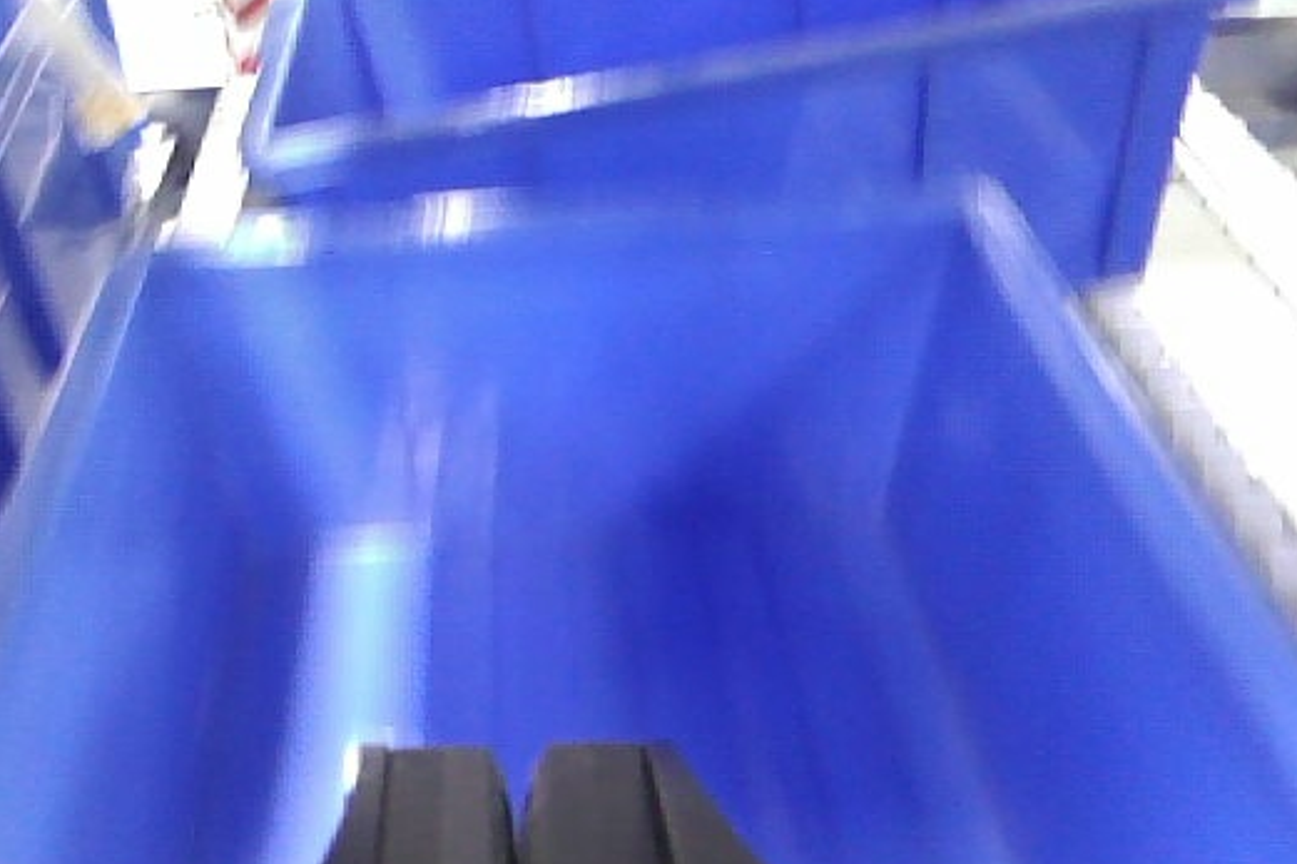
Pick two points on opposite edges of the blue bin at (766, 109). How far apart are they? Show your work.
True size ≈ 45.7 cm
Edge pixels: (255, 109), (1178, 109)
Size in the image = 1178 − 255 = 923 px
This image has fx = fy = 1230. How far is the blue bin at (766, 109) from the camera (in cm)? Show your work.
Depth = focal length × true size ÷ size in the image = 1230 × 45.7 ÷ 923 = 60.9 cm
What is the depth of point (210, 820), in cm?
48.0
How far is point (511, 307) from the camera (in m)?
0.517
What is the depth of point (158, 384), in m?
0.481
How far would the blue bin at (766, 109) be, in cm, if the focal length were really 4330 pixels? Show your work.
Depth = focal length × true size ÷ size in the image = 4330 × 45.7 ÷ 923 = 214.4 cm
